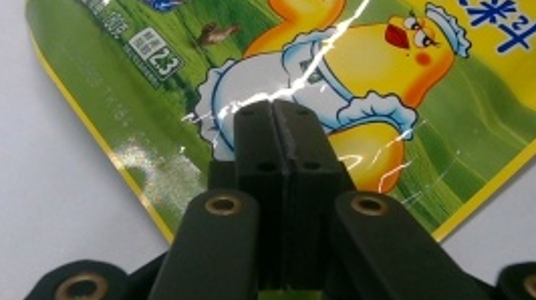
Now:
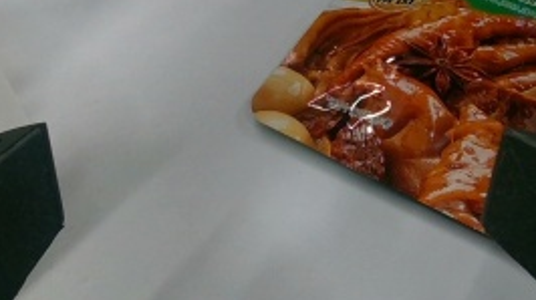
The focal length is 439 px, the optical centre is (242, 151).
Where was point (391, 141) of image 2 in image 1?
out of view
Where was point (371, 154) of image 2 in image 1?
out of view
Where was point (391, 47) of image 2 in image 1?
out of view
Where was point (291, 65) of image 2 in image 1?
out of view
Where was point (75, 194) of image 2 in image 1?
out of view
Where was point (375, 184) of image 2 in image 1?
out of view
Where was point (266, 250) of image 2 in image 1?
out of view
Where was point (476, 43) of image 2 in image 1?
out of view
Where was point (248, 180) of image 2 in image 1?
out of view
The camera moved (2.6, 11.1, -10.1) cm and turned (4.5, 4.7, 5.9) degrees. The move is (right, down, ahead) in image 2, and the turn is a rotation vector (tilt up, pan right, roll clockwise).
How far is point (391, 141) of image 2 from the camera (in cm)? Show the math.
Same point in image 1: out of view, so can't triangulate
Depth by eye ≈ 15.3 cm
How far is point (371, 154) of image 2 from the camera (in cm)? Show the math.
Same point in image 1: out of view, so can't triangulate
Depth by eye ≈ 15.2 cm
